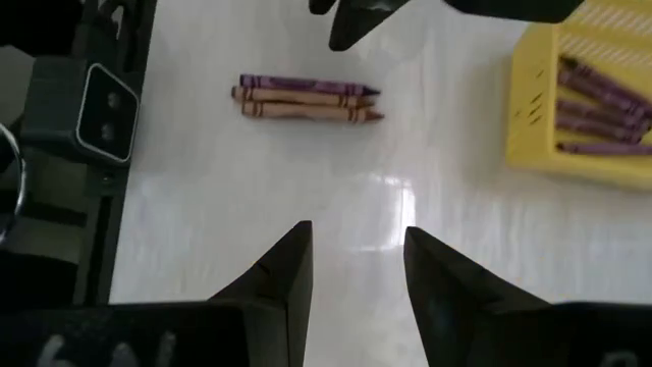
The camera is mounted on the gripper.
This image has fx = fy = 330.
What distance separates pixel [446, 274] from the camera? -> 0.078 m
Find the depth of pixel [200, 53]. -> 0.218 m
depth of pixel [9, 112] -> 0.944 m
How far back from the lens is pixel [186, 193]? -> 0.201 m
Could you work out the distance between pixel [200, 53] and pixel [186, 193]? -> 0.094 m
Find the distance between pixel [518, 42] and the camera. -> 0.226 m
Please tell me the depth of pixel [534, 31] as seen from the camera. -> 0.204 m
